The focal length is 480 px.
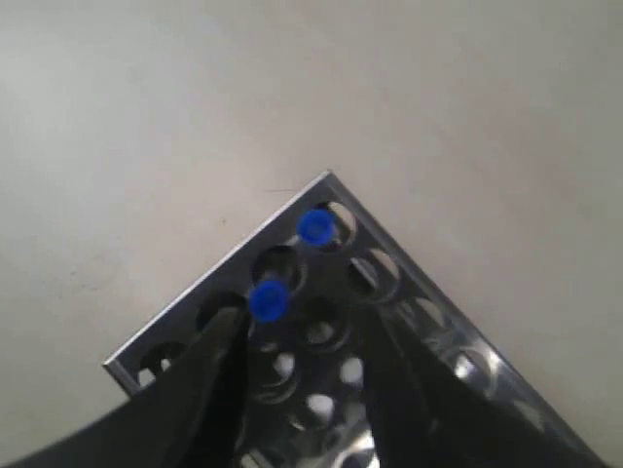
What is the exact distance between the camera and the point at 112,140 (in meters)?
0.279

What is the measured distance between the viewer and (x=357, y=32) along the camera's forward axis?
301 mm

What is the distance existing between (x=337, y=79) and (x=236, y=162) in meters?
0.080

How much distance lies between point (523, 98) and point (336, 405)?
224 millimetres

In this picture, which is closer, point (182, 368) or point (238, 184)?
point (182, 368)

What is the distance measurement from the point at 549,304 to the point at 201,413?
253 mm

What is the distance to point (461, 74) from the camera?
0.299 m

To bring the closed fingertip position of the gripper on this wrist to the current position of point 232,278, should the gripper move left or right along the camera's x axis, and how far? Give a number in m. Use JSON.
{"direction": "left", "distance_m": 0.027}

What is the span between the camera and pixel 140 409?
7.2cm

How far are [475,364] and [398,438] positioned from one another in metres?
0.102

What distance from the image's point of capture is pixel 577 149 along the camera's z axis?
293mm

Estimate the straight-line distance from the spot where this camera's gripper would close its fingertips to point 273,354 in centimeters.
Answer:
5.3

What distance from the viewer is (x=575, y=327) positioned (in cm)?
27.2

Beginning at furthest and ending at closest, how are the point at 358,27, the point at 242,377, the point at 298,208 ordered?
the point at 358,27
the point at 298,208
the point at 242,377

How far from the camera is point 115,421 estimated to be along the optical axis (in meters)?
0.069

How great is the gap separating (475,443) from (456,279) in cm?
21.7

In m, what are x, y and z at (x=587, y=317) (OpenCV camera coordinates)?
(0.156, 0.059, 0.274)

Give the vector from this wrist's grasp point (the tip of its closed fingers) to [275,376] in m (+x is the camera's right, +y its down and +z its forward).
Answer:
(-0.012, 0.025, 0.049)

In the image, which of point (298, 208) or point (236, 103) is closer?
point (298, 208)

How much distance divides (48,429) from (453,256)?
233mm

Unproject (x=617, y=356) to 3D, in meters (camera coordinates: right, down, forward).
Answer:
(0.172, 0.080, 0.271)

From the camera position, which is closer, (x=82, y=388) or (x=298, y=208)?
(x=298, y=208)

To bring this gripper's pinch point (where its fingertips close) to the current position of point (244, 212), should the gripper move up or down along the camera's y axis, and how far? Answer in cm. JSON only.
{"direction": "up", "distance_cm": 3.3}

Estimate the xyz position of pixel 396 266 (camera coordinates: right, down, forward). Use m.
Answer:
(0.031, 0.019, 0.171)

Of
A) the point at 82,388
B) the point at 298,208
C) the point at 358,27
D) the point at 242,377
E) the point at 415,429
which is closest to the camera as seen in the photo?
the point at 415,429

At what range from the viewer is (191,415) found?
0.071 metres

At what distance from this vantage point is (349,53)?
0.298 m
